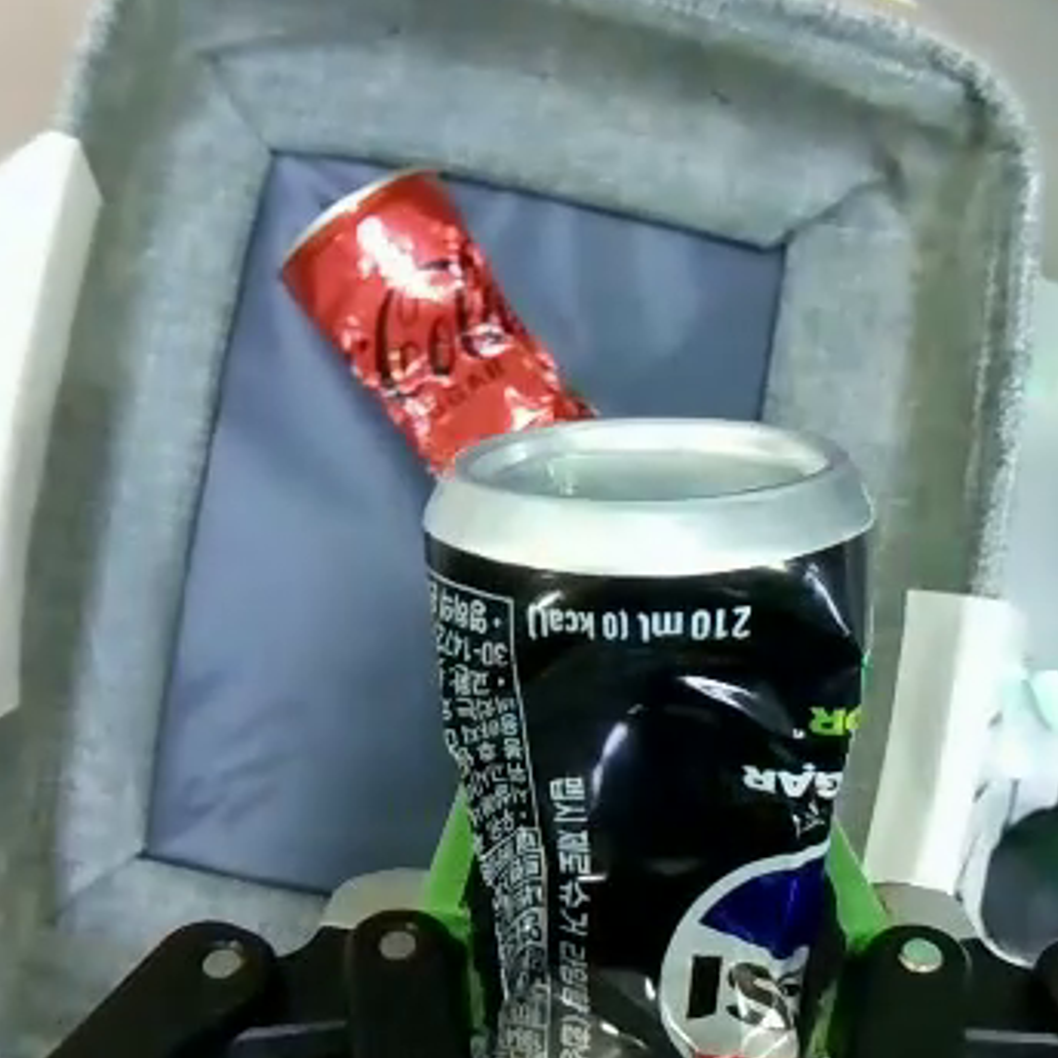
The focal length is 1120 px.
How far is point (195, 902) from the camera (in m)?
0.294
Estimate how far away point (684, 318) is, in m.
0.327
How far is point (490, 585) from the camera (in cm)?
10.6
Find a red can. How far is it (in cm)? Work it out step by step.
Pixel: (392, 278)
Opposite edges: (358, 378), (497, 287)
Size in the image = √((497 − 358)² + (378 − 287)²) = 166 px
Actual size ≈ 4.2 cm
Distance from the camera = focal length × actual size ÷ size in the image = 1120 × 4.2 ÷ 166 = 28.3 cm
